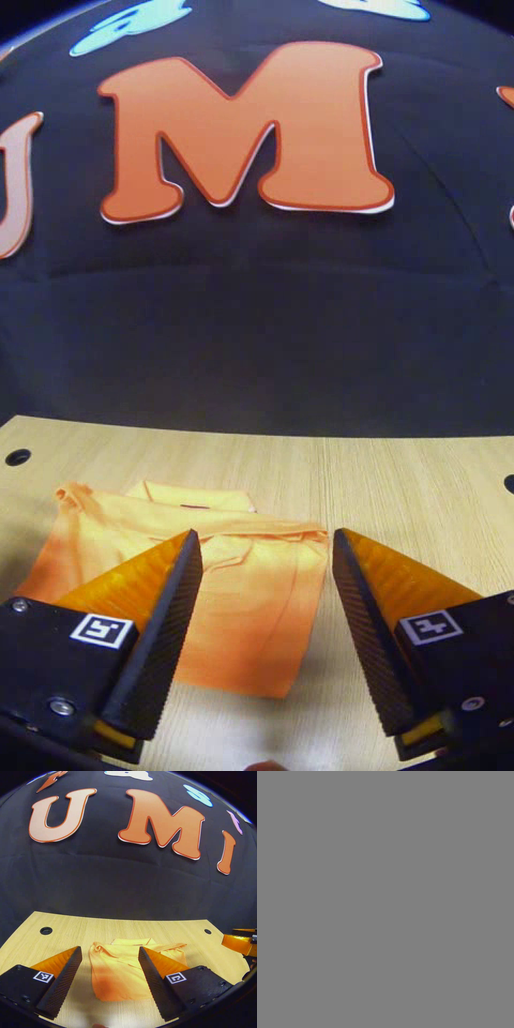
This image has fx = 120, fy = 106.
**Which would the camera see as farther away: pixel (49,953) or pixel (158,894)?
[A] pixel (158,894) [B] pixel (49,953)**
[A] pixel (158,894)

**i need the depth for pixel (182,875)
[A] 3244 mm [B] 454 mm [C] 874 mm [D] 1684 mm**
[B] 454 mm

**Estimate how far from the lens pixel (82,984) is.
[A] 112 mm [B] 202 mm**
[B] 202 mm

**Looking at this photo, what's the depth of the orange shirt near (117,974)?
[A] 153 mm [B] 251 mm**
[B] 251 mm

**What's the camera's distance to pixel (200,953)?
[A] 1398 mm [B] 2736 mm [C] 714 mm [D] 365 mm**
[D] 365 mm

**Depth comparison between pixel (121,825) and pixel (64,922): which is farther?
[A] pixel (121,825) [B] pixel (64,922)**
[B] pixel (64,922)

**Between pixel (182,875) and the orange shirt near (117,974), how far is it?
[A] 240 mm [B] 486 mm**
[B] 486 mm

